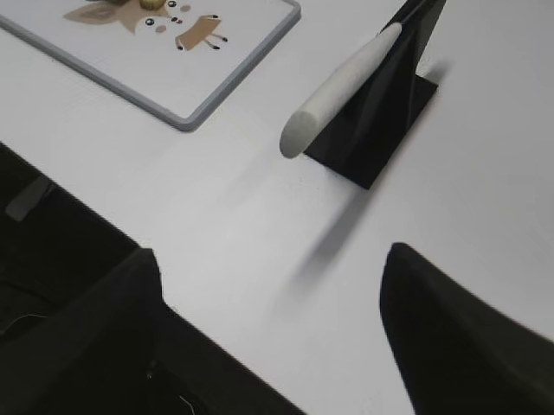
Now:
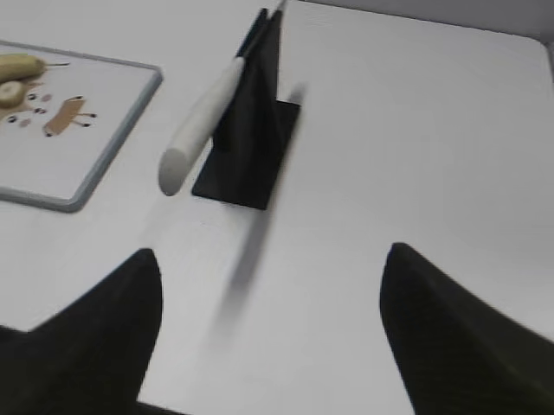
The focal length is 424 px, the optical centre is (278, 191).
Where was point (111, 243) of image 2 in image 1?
[211, 174]
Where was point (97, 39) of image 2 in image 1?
out of view
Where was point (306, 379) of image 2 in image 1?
[360, 372]
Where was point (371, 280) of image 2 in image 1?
hidden
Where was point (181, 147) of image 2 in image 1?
[314, 113]
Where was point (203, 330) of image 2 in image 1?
[274, 288]
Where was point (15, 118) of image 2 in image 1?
[152, 21]
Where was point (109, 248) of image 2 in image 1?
[208, 178]
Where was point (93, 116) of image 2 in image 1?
[225, 40]
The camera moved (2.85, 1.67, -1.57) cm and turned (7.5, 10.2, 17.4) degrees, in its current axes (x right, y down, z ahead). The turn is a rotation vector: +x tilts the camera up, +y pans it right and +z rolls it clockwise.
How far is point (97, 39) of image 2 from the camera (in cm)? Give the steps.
Match in image 1: out of view, so can't triangulate
Estimated depth ≈ 56.9 cm
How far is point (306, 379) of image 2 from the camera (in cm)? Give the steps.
Match in image 1: (360, 372)
Lens distortion: small
Without the rotation = (360, 372) rotated by (-7.5, -10.2, -17.4) degrees = (347, 411)
Disparity in x = 347 − 306 = 41 px
Pixels from centre = 347 − 278 = 69 px
Depth = (focal length × move right − pixels from centre × move ahead) / disparity = (424 × 2.85 − 69 × (-1.57)) / 41 = (1208.4 − (-108.33)) / 41 = 1316.73 / 41 = 32.1 cm
